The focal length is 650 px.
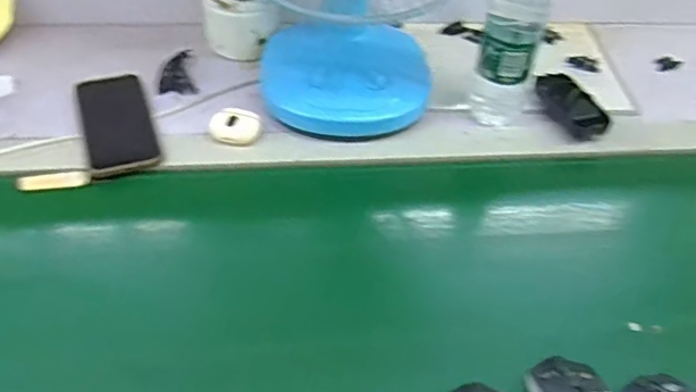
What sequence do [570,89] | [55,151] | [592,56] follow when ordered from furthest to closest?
[592,56], [570,89], [55,151]

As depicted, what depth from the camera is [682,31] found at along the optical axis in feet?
3.116

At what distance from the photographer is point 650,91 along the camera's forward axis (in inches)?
32.48

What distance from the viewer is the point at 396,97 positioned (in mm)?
710

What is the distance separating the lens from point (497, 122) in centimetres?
76.7

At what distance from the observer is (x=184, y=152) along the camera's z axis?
69.9cm

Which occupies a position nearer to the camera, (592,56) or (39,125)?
(39,125)

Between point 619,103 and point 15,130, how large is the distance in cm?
71.5

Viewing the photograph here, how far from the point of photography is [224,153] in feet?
2.313

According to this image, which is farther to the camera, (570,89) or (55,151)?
(570,89)

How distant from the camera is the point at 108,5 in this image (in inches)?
32.42

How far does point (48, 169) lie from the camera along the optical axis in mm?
694

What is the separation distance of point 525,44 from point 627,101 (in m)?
0.208

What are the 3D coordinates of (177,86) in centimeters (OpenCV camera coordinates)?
(-20.8, -13.4, 79.4)

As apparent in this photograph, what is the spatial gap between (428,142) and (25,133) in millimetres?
454

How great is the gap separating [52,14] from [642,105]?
73.7 centimetres

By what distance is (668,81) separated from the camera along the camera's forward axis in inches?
33.20

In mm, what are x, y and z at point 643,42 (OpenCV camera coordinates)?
(415, -215, 901)

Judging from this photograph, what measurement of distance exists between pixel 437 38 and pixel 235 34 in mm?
288

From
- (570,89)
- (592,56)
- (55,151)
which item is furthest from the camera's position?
(592,56)

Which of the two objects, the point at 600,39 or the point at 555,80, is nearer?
the point at 555,80

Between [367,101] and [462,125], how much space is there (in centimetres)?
12.3

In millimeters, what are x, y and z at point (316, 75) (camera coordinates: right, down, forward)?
(-36, -136, 731)
